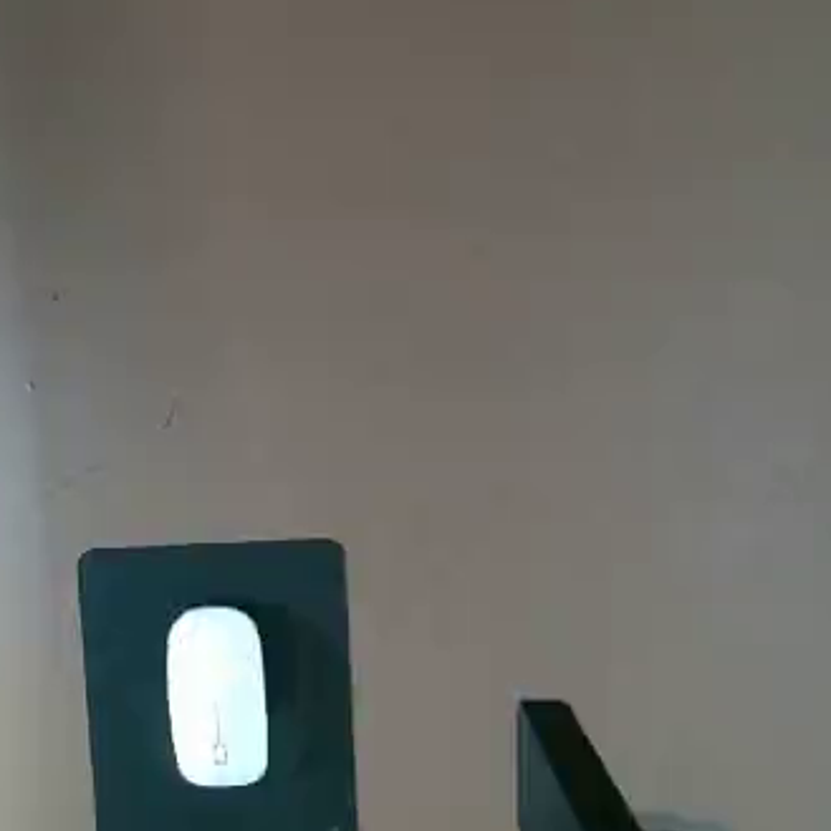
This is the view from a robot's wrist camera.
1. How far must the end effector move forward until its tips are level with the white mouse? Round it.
40cm
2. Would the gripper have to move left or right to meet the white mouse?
left
